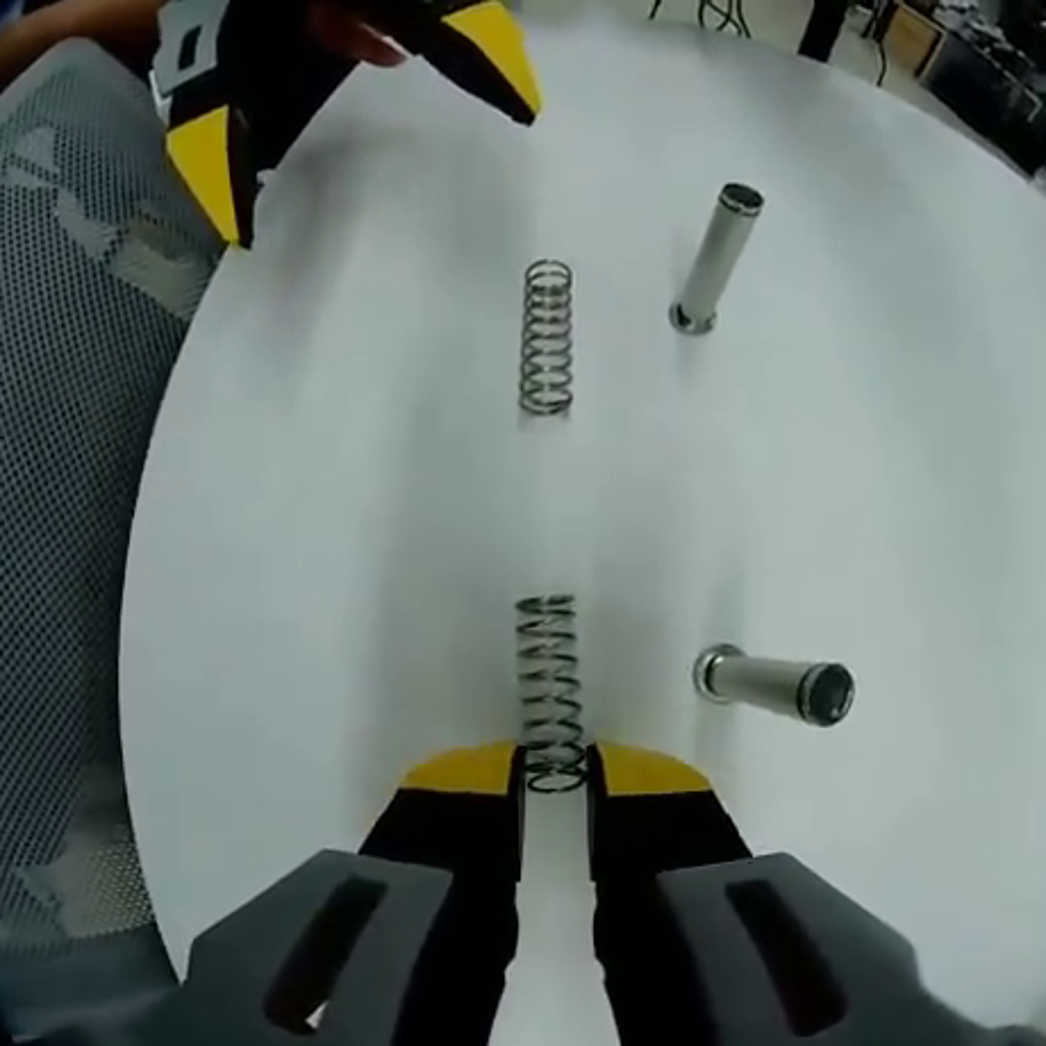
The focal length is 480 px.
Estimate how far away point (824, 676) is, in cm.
6.9
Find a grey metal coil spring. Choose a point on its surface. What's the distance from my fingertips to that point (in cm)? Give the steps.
Where the fingertips would meet: pixel (553, 760), depth ≈ 12.5 cm
Grey metal coil spring: pixel (553, 733), depth ≈ 12.0 cm
Forward = object depth - fingertip depth = 12.0 - 12.5 = -0.5 cm
Right of the fingertips ≈ 0.0 cm
Down from the fingertips ≈ -1.1 cm
Distance = sqrt(forward^2 + right^2 + down^2) = sqrt((-0.5)^2 + 0.0^2 + (-1.1)^2) = 1.2 cm
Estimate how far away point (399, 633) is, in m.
0.127
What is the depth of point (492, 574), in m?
0.130
